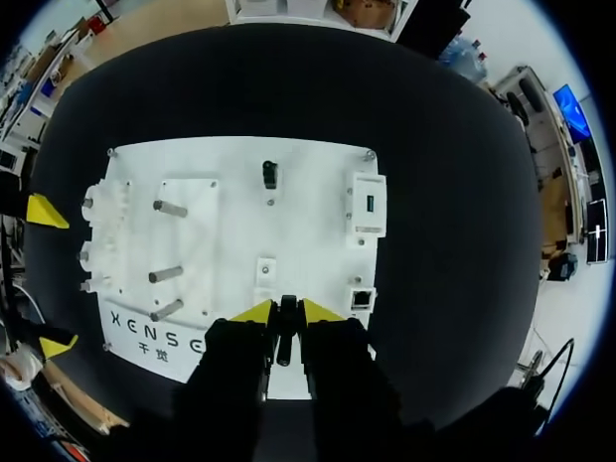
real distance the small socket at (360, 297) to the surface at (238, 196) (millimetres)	125
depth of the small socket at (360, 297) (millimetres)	152
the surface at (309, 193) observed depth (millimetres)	168
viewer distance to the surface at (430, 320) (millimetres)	180
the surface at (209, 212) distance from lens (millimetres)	157
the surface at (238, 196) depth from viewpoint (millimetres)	163
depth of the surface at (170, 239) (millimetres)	153
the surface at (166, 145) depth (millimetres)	159
